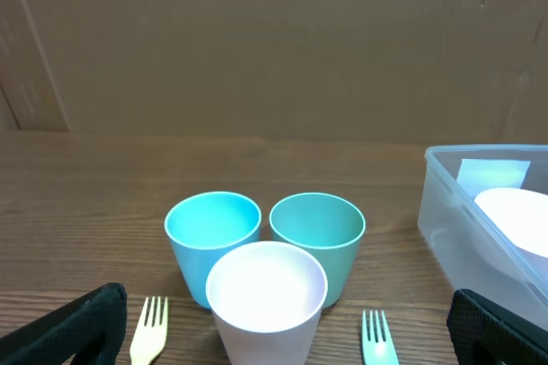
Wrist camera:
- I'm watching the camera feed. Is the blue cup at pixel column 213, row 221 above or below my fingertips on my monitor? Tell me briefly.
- The blue cup at pixel column 213, row 221 appears above the fingertips in the image.
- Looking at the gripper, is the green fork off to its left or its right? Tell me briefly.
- Should be right.
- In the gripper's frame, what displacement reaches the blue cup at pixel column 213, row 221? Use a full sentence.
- It's 7.0 cm left, 9.2 cm down and 18.5 cm forward in the gripper's frame.
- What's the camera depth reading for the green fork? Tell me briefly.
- That's 25.7 cm.
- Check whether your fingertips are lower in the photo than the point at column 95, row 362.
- No.
